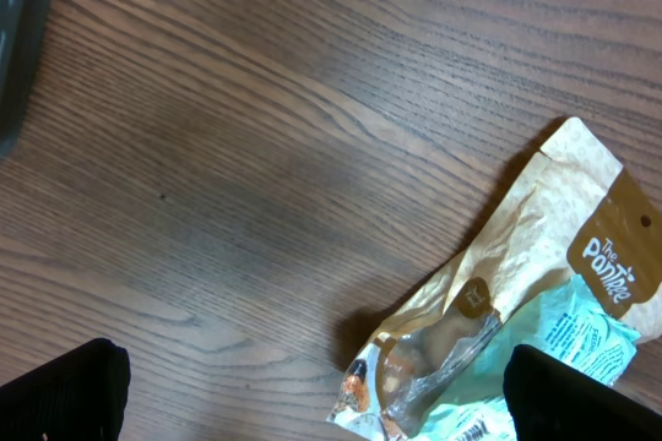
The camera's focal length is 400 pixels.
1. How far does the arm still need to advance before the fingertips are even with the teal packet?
8 centimeters
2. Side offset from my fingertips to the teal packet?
Right by 13 centimeters
